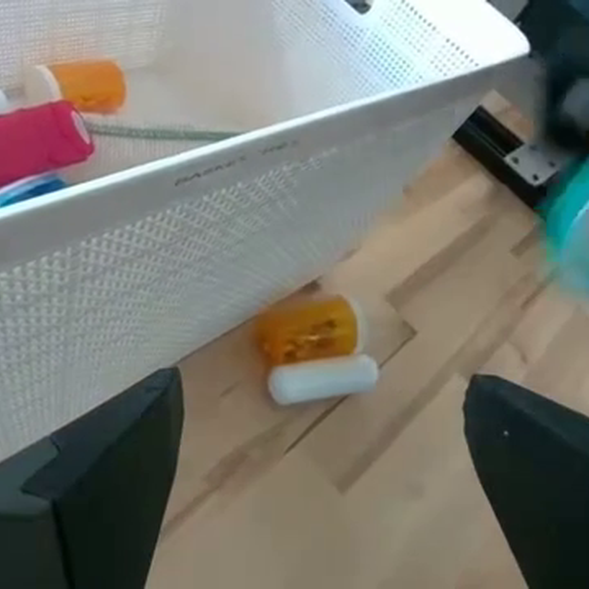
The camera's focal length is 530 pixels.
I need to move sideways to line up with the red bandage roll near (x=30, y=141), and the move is 172 millimetres left.
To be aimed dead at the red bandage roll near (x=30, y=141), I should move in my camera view up.
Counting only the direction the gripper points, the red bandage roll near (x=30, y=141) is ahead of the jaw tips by 262 millimetres.
